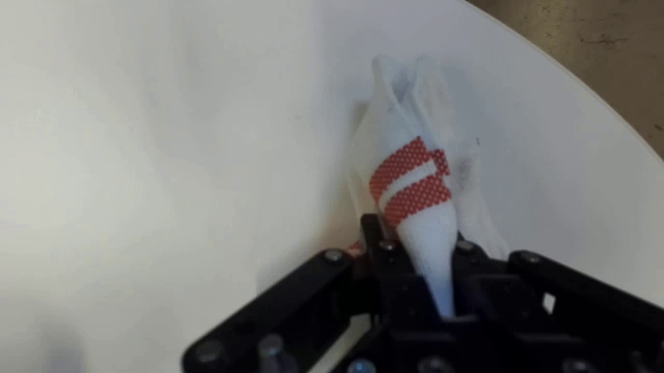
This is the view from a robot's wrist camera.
How far does the camera sit from the towel at (415, 181)? Answer in inches.
Around 5.3 inches.
The surface at (569, 144): more than 11 inches from the lens or not? Reply YES or NO.
NO
hey which is further back, the surface at (441, 283) or the surface at (232, 103)
The surface at (232, 103) lies farther out.
please estimate depth for the surface at (385, 285)
Answer in inches.
Close to 4.0 inches.
distance camera the surface at (54, 238)
Answer in inches.
It's roughly 9.0 inches from the lens.
